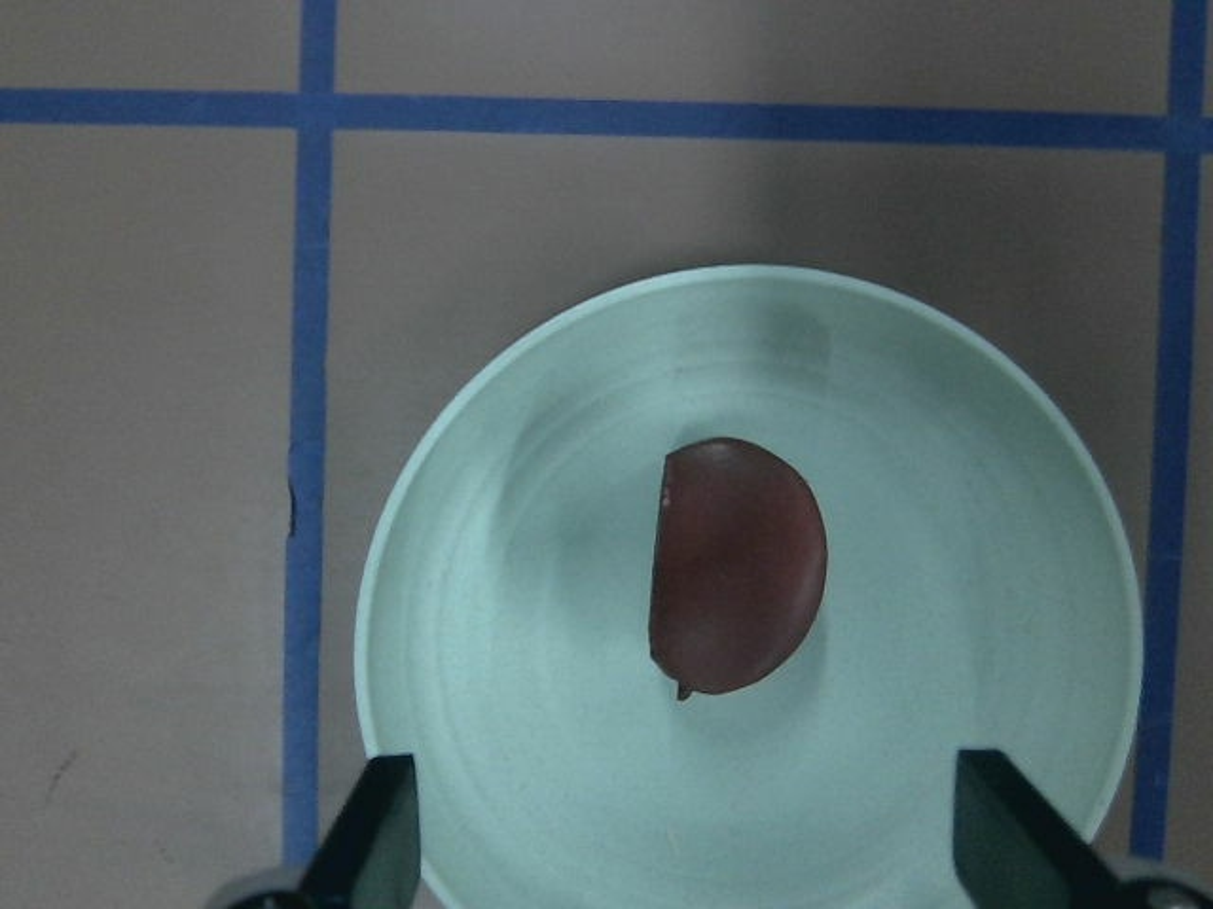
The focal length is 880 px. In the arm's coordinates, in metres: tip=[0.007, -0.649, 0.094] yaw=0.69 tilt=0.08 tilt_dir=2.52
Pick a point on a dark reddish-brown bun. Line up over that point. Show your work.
Dark reddish-brown bun: at (736, 565)
Going straight down, the gripper lands at: (668, 690)
Gap right in the image ≈ 0.016 m
Gap up in the image ≈ 0.031 m
Image right, in the arm's axes = (cos(yaw), sin(yaw)) = (cos(0.69), sin(0.69)) = (0.771, 0.637)
Image up, in the arm's axes = (-sin(yaw), cos(yaw)) = (-0.637, 0.771)
Move = gap right × image right + gap up × image up = 0.016 × (0.771, 0.637) + 0.031 × (-0.637, 0.771) = (-0.007, 0.034) m
New position = tip + move = (0.007, -0.649) + (-0.007, 0.034) = (0.000, -0.615) m
Length of the move = √((-0.007)² + 0.034²) = 0.035 m
Already lined up (within 0.02 m)? 0.035 ≥ 0.02, so no
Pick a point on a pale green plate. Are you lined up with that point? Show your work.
Pale green plate: at (531, 570)
Going straight down, the gripper lands at: (668, 690)
Gap right in the image ≈ -0.036 m
Gap up in the image ≈ 0.025 m
Image right, in the arm's axes = (cos(yaw), sin(yaw)) = (cos(0.69), sin(0.69)) = (0.771, 0.637)
Image up, in the arm's axes = (-sin(yaw), cos(yaw)) = (-0.637, 0.771)
Move = gap right × image right + gap up × image up = -0.036 × (0.771, 0.637) + 0.025 × (-0.637, 0.771) = (-0.044, -0.004) m
New position = tip + move = (0.007, -0.649) + (-0.044, -0.004) = (-0.037, -0.653) m
Length of the move = √((-0.044)² + (-0.004)²) = 0.044 m
Lined up (within 0.02 m)? 0.044 ≥ 0.02, so no
